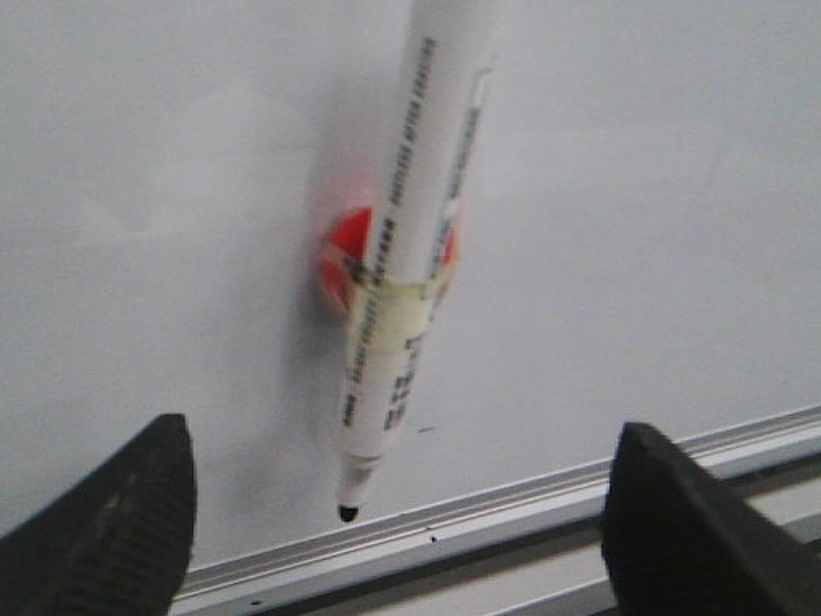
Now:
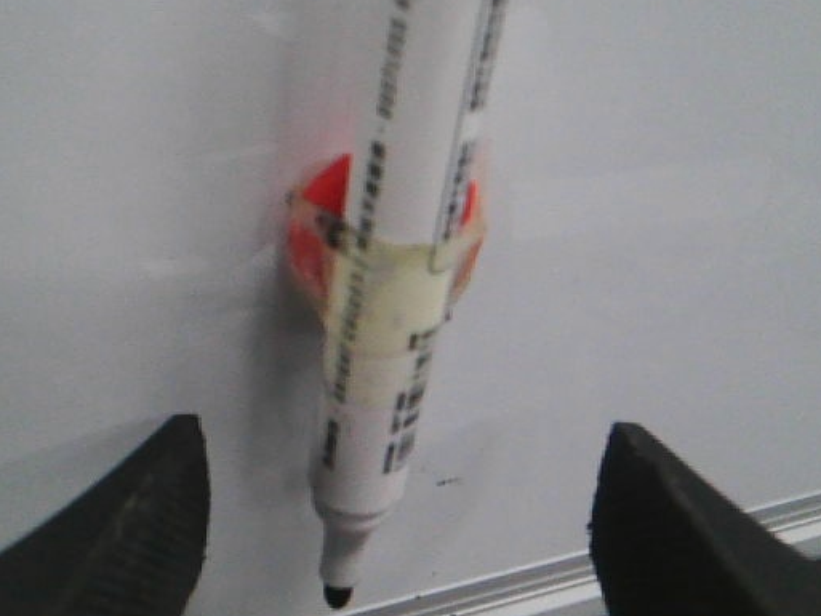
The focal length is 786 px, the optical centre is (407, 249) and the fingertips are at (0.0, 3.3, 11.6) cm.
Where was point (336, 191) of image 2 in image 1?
[358, 239]
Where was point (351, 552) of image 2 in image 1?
[359, 483]
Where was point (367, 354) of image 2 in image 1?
[377, 352]
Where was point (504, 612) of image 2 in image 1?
[469, 524]
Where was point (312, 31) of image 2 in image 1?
[344, 118]
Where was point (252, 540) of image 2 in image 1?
[282, 473]
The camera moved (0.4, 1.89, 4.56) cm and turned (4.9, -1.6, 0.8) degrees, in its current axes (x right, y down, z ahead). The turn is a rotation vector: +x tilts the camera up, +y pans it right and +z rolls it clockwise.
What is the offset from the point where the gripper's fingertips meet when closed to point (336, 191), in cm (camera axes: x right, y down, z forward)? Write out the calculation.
In image 1: (358, 239)
Lens distortion: small
With the camera's turn undone = (358, 239) rotated by (-4.9, 1.6, -0.8) degrees = (380, 307)
Shift in y = 307 - 191 = 116 px
Pixels from centre = 307 - 249 = 58 px
Depth = (focal length * move down - pixels from centre * move ahead) / shift = (786 * 1.89 - 58 * 4.56) / 116 = (1485.54 - 264.48) / 116 = 1221.06 / 116 = 10.5 cm
Right of the camera = (x - centre x) * depth / focal length = (336 - 407) * 10.5 / 786 = -0.9 cm
Down from the camera = (y - centre y) * depth / focal length = (191 - 249) * 10.5 / 786 = -0.8 cm
From the fingertips = (right, down, depth) - fingertips = (-0.9, -0.8, 10.5) - (0.0, 3.3, 11.6) = (-0.9, -4.1, -1.1) cm
Between the fingers? no
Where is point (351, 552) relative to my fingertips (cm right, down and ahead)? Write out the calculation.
In image 1: (359, 483)
Lens distortion: small
With the camera's turn undone = (359, 483) rotated by (-4.9, 1.6, -0.8) degrees = (384, 558)
Shift in x = 384 - 351 = 33 px
Pixels from centre = 384 - 407 = -23 px
Depth = (focal length * move right - pixels from centre * move ahead) / shift = (786 * 0.4 - (-23) * 4.56) / 33 = (314.4 - (-104.88)) / 33 = 419.28 / 33 = 12.7 cm
Right of the camera = (x - centre x) * depth / focal length = (351 - 407) * 12.7 / 786 = -0.9 cm
Down from the camera = (y - centre y) * depth / focal length = (552 - 249) * 12.7 / 786 = 4.9 cm
From the fingertips = (right, down, depth) - fingertips = (-0.9, 4.9, 12.7) - (0.0, 3.3, 11.6) = (-0.9, 1.6, 1.1) cm
Between the fingers? no
